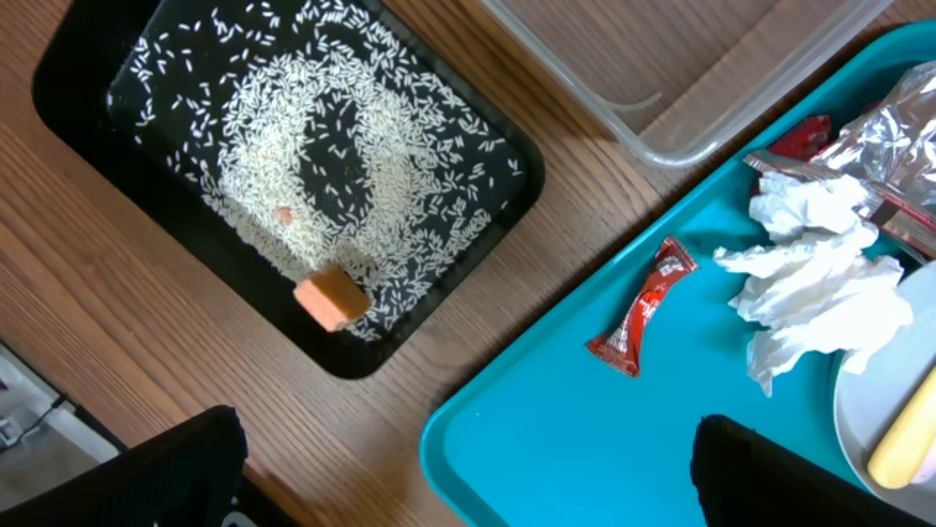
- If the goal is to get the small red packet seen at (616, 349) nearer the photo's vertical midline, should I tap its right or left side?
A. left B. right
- B.
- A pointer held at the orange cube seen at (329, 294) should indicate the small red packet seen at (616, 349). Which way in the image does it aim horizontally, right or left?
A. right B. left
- A.
